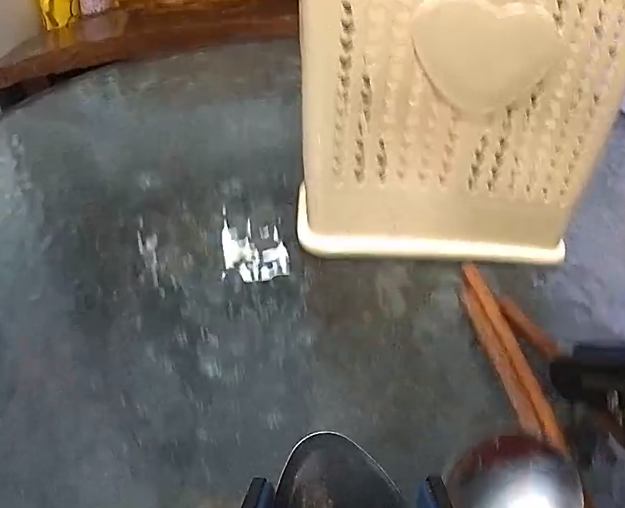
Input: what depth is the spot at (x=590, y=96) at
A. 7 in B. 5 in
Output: A
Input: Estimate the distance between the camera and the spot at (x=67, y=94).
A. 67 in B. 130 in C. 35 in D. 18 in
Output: D
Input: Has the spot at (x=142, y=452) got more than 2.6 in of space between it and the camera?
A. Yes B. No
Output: A
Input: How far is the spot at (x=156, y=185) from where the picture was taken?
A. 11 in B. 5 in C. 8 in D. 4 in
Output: A
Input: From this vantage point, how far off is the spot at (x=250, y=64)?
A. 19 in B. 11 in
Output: A
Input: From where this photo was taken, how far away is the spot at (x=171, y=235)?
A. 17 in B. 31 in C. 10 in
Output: C
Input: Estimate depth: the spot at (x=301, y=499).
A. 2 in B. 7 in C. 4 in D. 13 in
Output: C
